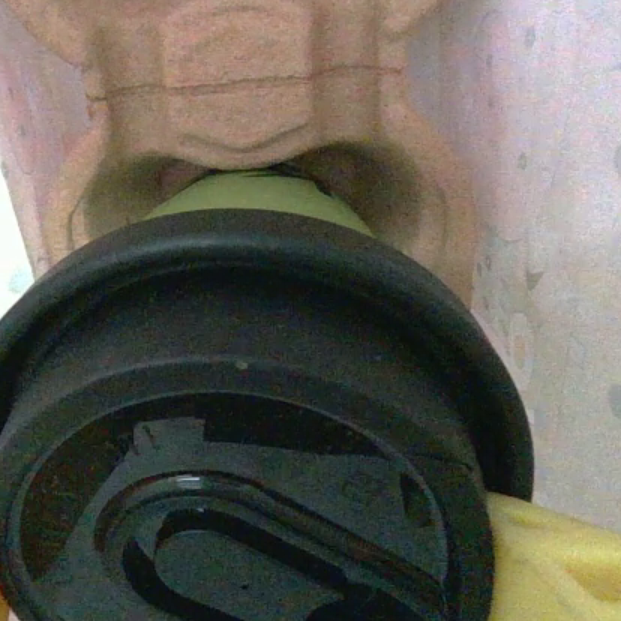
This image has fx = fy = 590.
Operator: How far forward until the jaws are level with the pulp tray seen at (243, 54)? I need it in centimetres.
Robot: 7.1 centimetres
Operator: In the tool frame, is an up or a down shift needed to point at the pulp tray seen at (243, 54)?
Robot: Up
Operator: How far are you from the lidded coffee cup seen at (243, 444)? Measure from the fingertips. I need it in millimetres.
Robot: 29 millimetres
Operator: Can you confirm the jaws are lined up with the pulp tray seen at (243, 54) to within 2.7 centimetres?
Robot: Nope
